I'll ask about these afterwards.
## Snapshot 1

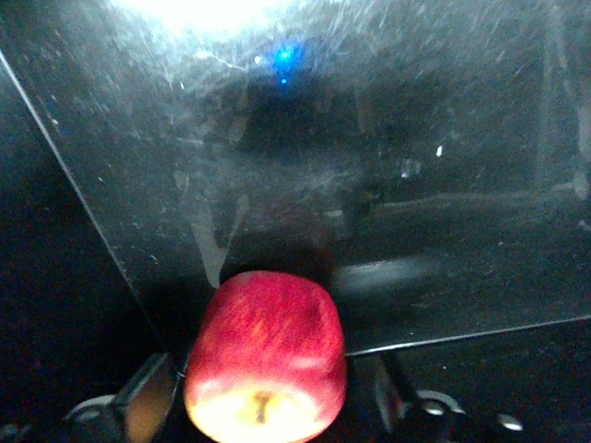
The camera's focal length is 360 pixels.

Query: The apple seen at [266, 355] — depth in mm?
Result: 137 mm or so.
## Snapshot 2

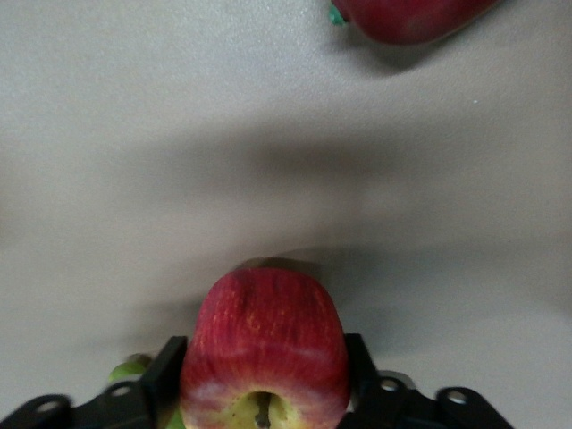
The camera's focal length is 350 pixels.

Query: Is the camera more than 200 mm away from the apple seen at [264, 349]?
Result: No.
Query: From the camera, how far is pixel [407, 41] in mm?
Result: Roughly 96 mm.
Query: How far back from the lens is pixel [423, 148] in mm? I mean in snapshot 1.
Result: Maybe 152 mm.
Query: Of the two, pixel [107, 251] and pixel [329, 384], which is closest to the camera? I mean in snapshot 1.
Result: Pixel [329, 384], I think.
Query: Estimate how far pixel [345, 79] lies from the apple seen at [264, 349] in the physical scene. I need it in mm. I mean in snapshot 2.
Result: About 103 mm, straight-line.
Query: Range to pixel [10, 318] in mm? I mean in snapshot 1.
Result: It's roughly 130 mm from the lens.
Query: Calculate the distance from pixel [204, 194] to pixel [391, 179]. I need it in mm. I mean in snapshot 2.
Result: The distance is about 81 mm.
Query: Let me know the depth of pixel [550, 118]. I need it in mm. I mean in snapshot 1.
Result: That's 147 mm.
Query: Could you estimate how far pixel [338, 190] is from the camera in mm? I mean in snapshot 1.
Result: Pixel [338, 190] sits about 162 mm away.
